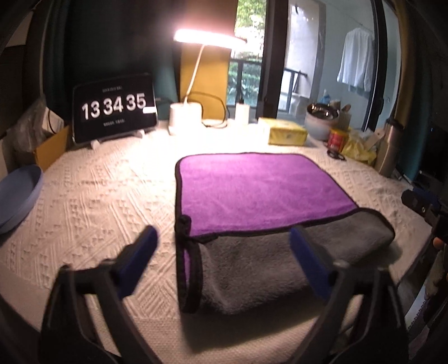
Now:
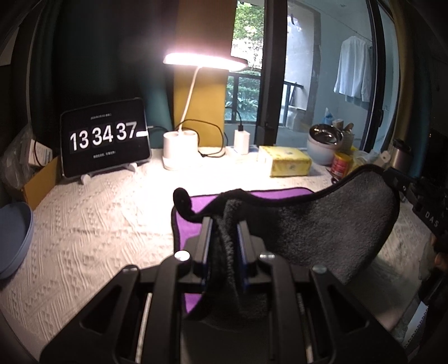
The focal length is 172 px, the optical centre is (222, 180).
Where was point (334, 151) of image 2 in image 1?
[330, 127]
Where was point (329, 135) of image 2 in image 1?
[326, 113]
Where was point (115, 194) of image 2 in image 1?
[124, 154]
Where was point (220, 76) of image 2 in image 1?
[223, 54]
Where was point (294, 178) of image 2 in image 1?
[290, 147]
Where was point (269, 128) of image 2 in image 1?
[269, 103]
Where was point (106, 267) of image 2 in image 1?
[111, 208]
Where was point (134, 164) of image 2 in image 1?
[142, 131]
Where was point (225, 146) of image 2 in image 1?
[227, 118]
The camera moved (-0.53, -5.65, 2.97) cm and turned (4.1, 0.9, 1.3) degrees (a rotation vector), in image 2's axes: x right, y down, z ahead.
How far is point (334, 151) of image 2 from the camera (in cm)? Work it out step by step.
Match in image 1: (330, 127)
Lens distortion: too large to triangulate
Estimated depth ≈ 43.2 cm
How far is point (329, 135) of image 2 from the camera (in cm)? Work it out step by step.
Match in image 1: (326, 113)
Lens distortion: too large to triangulate
Estimated depth ≈ 47.4 cm
